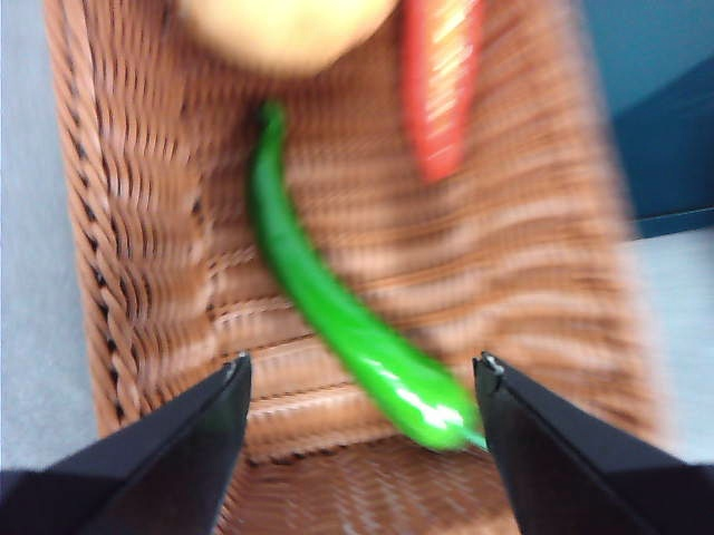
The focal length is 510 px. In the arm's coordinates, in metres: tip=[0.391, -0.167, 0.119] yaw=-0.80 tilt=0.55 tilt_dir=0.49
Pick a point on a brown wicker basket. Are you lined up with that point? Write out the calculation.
Brown wicker basket: at (135, 223)
Where the gripper would land: (336, 364)
Offset right in the image ≈ -0.074 m
Offset up in the image ≈ 0.051 m
Image right, in the arm's axes = (cos(yaw), sin(yaw)) = (cos(-0.80), sin(-0.80)) = (0.697, -0.717)
Image up, in the arm's axes = (-sin(yaw), cos(yaw)) = (0.717, 0.697)
Move = offset right × image right + offset up × image up = -0.074 × (0.697, -0.717) + 0.051 × (0.717, 0.697) = (-0.015, 0.089) m
New position = tip + move = (0.391, -0.167) + (-0.015, 0.089) = (0.376, -0.078) m
Distance to move = √((-0.015)² + 0.089²) = 0.090 m
Lined up (within 0.02 m)? 0.090 ≥ 0.02, so no
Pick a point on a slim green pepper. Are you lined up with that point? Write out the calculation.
Slim green pepper: at (340, 313)
Where the gripper would land: (336, 364)
Offset right in the image ≈ 0.001 m
Offset up in the image ≈ 0.020 m
Image right, in the arm's axes = (cos(yaw), sin(yaw)) = (cos(-0.80), sin(-0.80)) = (0.697, -0.717)
Image up, in the arm's axes = (-sin(yaw), cos(yaw)) = (0.717, 0.697)
Move = offset right × image right + offset up × image up = 0.001 × (0.697, -0.717) + 0.020 × (0.717, 0.697) = (0.015, 0.013) m
New position = tip + move = (0.391, -0.167) + (0.015, 0.013) = (0.406, -0.154) m
Distance to move = √(0.015² + 0.013²) = 0.01985 m
Lined up (within 0.02 m)? 0.01985 < 0.02, so yes
